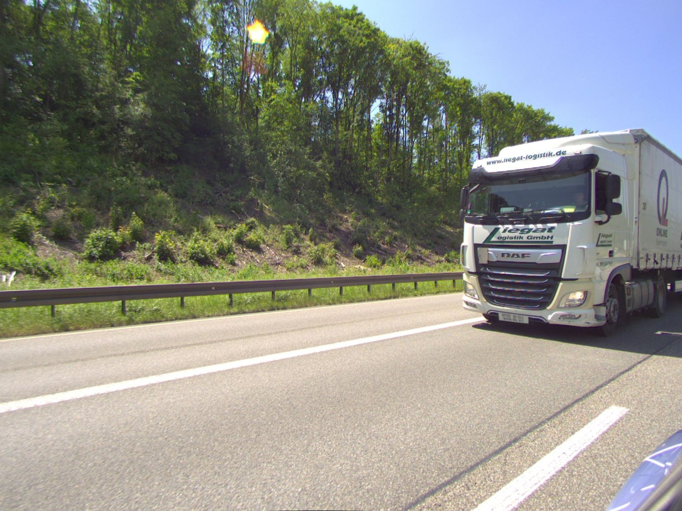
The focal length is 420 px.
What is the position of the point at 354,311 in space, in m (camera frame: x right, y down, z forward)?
(0.34, 1.37, 10.84)

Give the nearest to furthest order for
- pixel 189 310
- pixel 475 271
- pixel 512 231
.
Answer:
pixel 512 231
pixel 475 271
pixel 189 310

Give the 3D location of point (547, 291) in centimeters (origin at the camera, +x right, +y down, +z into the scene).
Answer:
(374, 63, 788)

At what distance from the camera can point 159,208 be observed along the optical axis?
80.8 ft

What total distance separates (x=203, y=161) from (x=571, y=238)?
128 ft

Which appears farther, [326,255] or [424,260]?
[424,260]

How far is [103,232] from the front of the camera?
18.3 m

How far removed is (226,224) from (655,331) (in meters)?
22.4

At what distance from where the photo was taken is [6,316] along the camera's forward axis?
25.7 feet

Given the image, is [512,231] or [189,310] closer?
[512,231]

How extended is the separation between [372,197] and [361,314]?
1490 inches

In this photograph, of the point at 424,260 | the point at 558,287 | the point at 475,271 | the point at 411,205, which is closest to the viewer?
the point at 558,287

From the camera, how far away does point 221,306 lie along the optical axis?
1077 centimetres

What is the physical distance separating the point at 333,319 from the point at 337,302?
3.25 metres

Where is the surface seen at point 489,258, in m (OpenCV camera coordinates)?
(2.94, 0.06, 8.60)

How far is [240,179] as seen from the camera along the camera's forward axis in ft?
122

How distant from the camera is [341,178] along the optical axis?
166 ft

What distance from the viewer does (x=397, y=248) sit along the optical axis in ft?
115

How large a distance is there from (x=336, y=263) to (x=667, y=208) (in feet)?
59.2

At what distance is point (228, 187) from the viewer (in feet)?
113

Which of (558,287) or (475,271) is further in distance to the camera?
(475,271)

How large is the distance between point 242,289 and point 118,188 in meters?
19.2

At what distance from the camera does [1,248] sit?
15.4m
